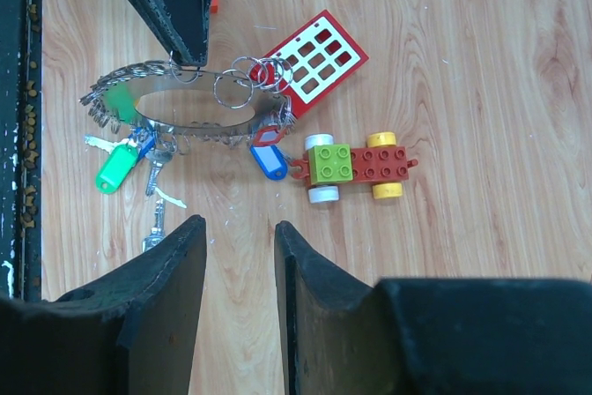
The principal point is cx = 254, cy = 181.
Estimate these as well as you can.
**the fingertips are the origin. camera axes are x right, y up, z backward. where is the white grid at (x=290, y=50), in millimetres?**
39, 138, -198

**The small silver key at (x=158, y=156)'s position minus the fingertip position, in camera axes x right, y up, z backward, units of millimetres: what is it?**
-82, 41, -199

